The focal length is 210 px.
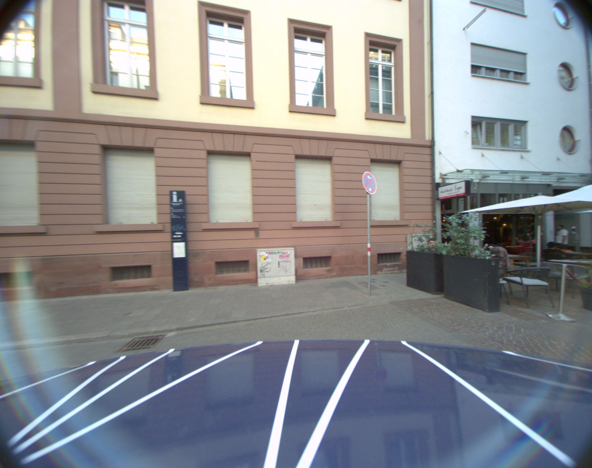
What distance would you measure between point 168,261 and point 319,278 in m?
4.53

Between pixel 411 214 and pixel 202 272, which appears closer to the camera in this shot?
pixel 202 272

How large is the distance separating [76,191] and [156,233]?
2.20 meters

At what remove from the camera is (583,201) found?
587 centimetres

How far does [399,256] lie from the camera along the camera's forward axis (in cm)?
760

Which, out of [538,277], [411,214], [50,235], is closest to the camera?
[538,277]

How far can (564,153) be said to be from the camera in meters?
9.12

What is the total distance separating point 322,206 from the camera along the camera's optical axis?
7.08m

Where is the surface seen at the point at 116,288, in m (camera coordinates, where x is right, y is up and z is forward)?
(-4.92, -1.42, 5.66)

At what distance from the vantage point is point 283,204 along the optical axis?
660 cm

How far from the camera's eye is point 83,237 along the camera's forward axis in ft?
18.1

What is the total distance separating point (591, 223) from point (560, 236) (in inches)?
55.5

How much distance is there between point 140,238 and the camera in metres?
5.81

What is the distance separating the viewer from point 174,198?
569 cm

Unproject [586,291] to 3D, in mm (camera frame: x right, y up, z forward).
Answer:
(5595, -1058, 4022)

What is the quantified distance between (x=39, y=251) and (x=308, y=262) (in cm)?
721

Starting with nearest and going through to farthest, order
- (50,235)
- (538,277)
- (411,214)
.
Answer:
(538,277) → (50,235) → (411,214)

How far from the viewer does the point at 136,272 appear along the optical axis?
5.89 metres

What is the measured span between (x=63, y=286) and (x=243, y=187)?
5347 mm

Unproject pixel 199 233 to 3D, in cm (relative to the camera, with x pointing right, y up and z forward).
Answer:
(-287, 7, 608)

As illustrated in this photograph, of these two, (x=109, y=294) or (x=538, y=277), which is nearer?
(x=538, y=277)

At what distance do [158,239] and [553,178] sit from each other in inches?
612
